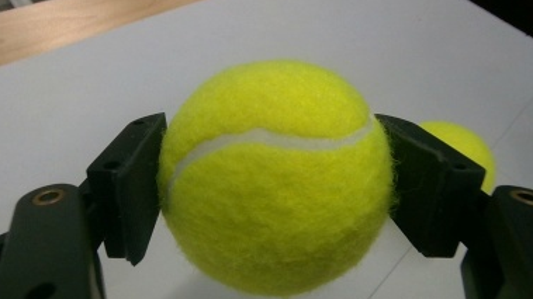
Operator: Measure the width of the tennis ball @ <274, 174> from the image. (Unit: centimeters) A rough figure will do.
Robot: 7 centimetres
